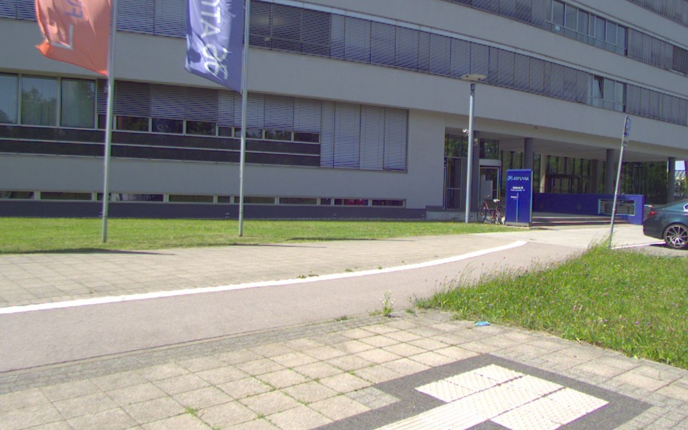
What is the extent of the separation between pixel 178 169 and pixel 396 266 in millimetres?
13874

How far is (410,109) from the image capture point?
25.3 m

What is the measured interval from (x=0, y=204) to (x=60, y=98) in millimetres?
3978

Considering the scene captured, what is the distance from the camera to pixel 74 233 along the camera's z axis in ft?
39.7

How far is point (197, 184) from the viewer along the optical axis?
21432 millimetres

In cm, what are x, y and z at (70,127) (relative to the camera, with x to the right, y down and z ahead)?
(-946, -291, 1996)

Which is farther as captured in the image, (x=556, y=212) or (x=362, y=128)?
(x=556, y=212)

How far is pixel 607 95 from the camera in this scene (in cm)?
3308

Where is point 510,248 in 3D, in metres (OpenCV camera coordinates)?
(3.68, 0.72, 12.77)

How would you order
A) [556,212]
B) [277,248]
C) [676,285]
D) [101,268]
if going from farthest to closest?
[556,212] > [277,248] > [676,285] > [101,268]

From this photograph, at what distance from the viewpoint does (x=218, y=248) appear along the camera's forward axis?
1056cm

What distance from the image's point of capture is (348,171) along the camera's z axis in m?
24.0

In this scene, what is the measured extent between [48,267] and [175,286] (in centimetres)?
210

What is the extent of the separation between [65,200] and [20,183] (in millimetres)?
1483

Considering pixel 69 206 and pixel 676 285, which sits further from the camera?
pixel 69 206

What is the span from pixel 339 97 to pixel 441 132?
568 centimetres

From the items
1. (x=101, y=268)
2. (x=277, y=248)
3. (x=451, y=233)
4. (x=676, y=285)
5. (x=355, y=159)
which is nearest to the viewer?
(x=101, y=268)

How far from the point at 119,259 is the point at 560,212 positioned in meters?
23.4

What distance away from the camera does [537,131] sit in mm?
30149

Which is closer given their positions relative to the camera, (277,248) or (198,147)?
(277,248)

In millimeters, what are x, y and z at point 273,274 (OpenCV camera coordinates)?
(-966, 779, 7896)

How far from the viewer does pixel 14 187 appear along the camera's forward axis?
766 inches

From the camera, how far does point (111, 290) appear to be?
21.2 feet
